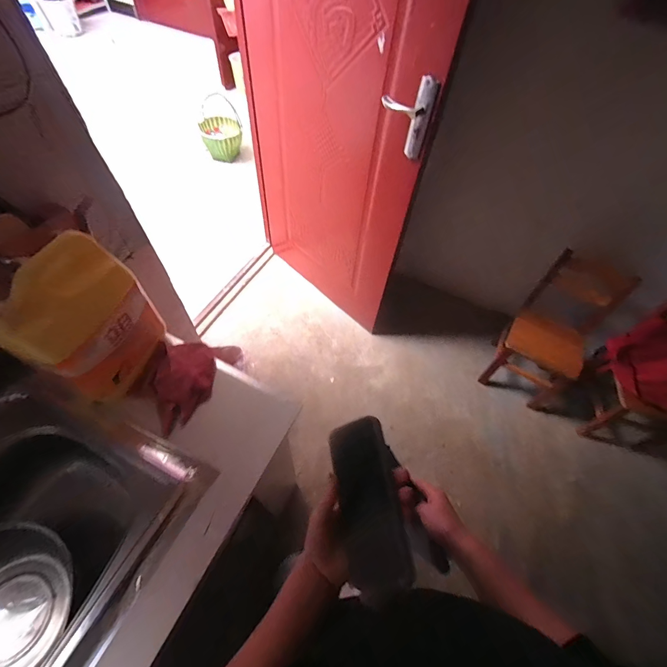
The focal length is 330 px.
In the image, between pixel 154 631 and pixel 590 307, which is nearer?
pixel 154 631

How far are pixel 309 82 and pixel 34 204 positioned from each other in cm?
82.8

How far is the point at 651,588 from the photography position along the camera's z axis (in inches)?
37.77

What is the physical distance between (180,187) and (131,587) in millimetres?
2315

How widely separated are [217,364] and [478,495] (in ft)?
3.648

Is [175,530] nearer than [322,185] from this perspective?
Yes

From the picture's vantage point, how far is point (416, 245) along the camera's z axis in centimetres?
168.8

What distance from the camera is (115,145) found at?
6.657ft

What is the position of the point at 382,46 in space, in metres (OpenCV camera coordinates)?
(0.118, -0.694, 0.796)

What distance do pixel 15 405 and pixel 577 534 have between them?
1.559 m

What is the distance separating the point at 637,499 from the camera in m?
1.127

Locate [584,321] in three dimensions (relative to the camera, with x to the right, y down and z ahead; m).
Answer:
(1.068, -0.051, 1.400)

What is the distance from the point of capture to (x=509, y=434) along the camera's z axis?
4.313 feet

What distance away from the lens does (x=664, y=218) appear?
54.80 inches

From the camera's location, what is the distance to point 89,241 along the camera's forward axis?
50.3 centimetres

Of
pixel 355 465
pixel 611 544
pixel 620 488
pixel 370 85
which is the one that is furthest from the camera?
pixel 620 488

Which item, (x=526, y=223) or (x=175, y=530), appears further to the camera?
(x=526, y=223)

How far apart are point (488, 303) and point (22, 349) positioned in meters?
1.691

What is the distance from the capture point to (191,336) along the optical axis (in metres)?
1.128

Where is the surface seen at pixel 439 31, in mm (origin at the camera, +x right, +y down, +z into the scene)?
(223, -635, 691)

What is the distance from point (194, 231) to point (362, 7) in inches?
76.17

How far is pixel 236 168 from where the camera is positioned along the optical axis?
219.5 centimetres

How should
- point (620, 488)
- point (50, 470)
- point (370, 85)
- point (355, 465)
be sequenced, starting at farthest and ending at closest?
point (620, 488)
point (370, 85)
point (50, 470)
point (355, 465)
